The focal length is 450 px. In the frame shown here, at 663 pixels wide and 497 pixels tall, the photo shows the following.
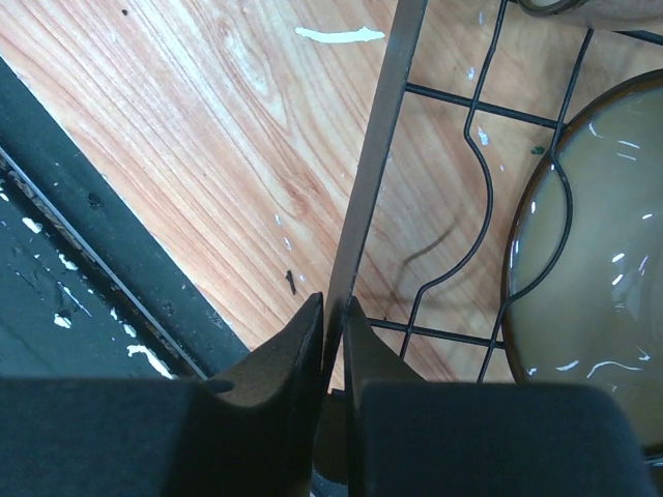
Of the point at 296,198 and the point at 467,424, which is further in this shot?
the point at 296,198

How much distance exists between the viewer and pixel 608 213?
166 millimetres

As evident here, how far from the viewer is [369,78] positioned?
17.7 cm

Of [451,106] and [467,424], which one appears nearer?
[467,424]

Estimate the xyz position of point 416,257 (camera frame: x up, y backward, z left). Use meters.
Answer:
(-0.004, -0.196, -0.038)

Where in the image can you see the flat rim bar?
[375, 155]

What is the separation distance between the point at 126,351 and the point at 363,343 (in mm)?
143

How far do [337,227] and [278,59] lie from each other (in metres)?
0.071

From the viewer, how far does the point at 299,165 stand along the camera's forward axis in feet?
0.605

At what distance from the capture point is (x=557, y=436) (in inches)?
1.22

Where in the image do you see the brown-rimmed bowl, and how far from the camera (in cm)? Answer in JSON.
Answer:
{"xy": [641, 258], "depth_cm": 15.5}

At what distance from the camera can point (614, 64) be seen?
0.179 metres

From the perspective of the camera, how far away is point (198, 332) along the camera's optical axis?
0.206 meters

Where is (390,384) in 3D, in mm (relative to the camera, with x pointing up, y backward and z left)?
(-10, -34, -5)

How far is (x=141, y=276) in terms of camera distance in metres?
0.197

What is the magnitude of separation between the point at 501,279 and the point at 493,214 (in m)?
0.030

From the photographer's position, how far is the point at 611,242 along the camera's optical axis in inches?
6.52

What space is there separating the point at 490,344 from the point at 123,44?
0.632ft
